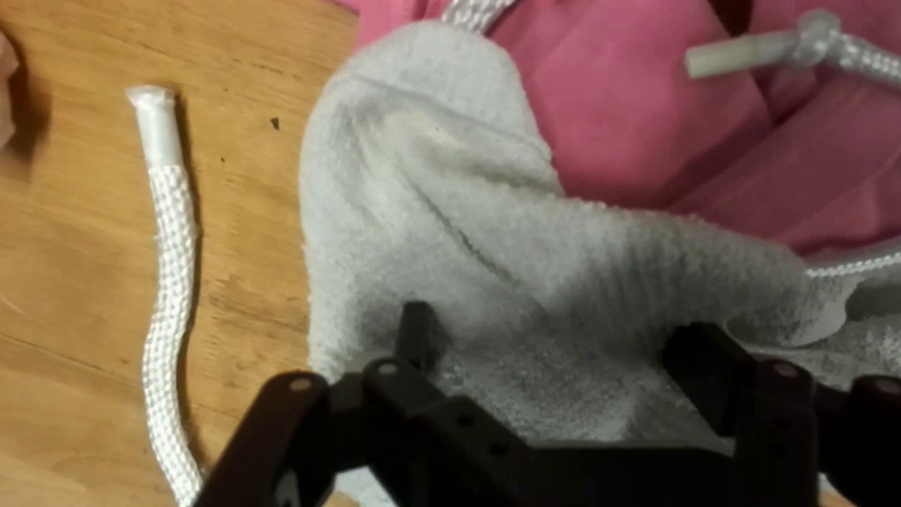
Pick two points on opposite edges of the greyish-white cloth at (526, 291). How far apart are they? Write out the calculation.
Real size ~ 14.0 cm
Edges: (304, 137), (693, 407)
Size in the image = sqrt((693 - 304)**2 + (407 - 137)**2) = 474 px
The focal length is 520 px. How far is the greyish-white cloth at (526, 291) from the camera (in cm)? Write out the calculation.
Distance = focal length * real size / size in the image = 520 * 14.0 / 474 = 15.4 cm
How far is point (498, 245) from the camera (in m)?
0.146
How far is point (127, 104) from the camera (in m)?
0.205
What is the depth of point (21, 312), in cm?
25.0
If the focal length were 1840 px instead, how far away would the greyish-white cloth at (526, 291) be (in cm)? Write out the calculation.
Distance = focal length * real size / size in the image = 1840 * 14.0 / 474 = 54.3 cm
